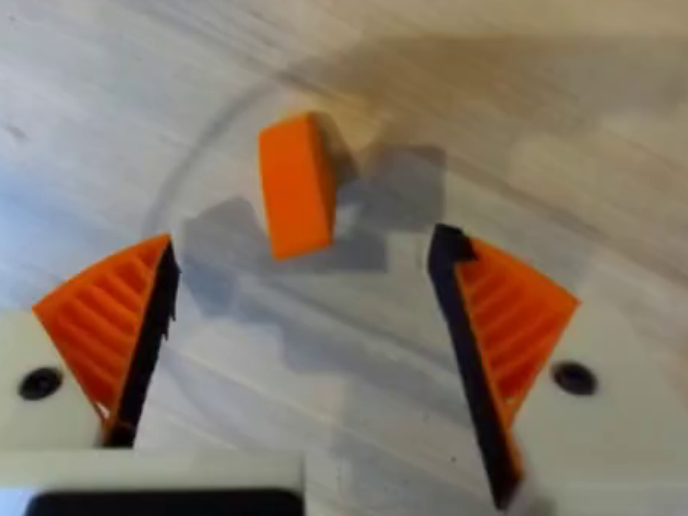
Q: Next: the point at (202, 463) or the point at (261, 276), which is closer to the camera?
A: point at (202, 463)
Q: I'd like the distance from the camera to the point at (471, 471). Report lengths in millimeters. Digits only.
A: 311
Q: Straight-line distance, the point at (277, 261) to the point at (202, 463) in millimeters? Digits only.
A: 187
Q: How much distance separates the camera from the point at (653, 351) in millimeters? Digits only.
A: 293
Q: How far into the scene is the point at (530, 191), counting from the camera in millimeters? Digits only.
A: 271
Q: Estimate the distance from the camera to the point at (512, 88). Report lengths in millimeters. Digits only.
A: 258
